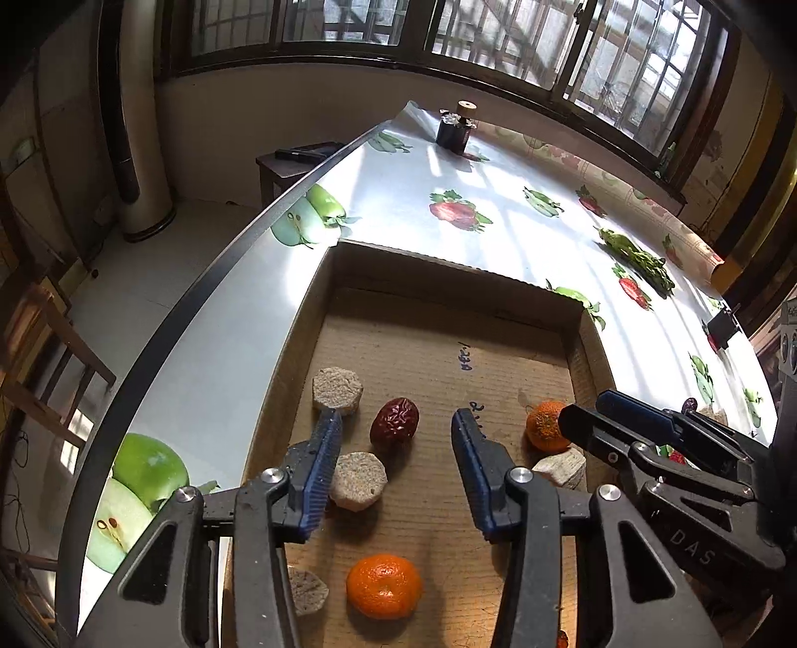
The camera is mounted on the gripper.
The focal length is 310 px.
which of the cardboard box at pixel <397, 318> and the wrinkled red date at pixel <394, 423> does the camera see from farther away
the cardboard box
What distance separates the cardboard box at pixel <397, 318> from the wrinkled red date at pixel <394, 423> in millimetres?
84 millimeters
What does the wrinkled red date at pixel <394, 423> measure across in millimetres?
23 millimeters
